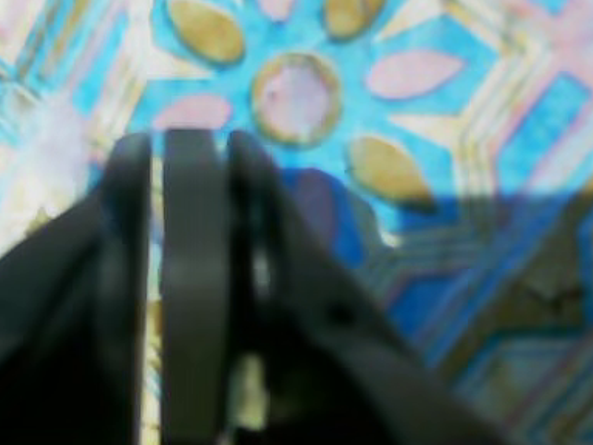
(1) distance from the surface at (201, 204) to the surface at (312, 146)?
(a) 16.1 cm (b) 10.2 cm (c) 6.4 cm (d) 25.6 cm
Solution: c
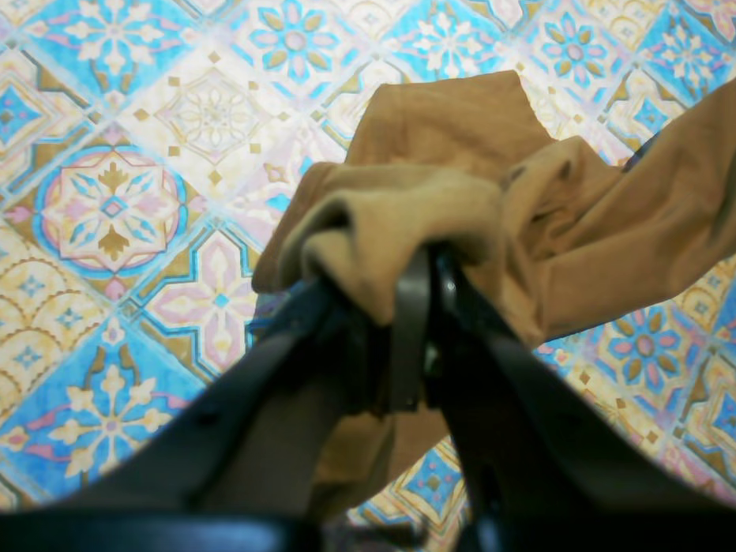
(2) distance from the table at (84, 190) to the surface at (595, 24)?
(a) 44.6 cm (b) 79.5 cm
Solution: a
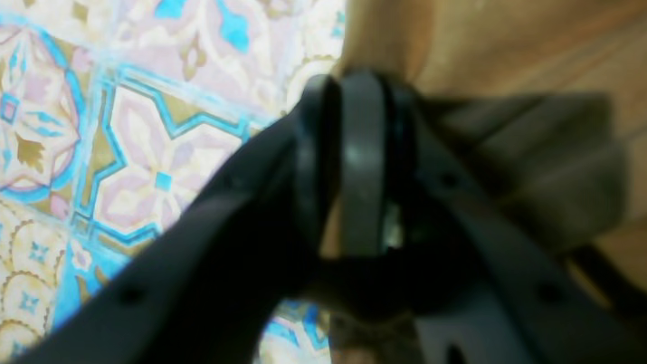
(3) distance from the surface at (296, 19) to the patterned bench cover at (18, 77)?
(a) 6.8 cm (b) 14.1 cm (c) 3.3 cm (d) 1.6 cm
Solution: b
